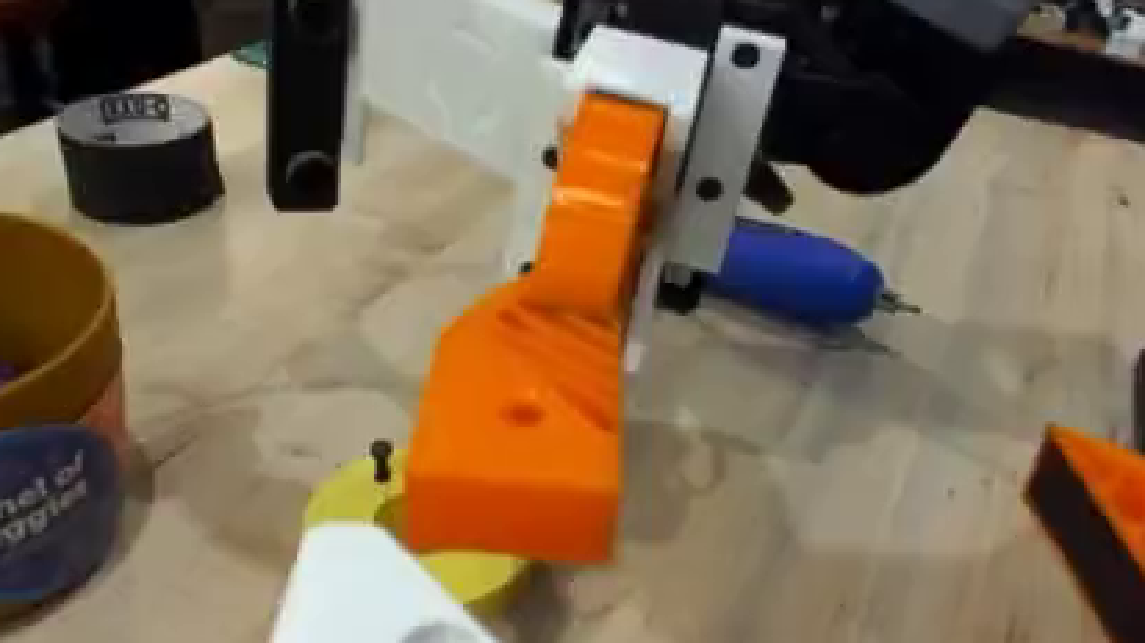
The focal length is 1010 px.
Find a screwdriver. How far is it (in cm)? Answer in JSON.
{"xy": [797, 275], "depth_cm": 54.5}
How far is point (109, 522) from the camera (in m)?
0.367
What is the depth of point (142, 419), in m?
0.447
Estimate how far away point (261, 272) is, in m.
0.560
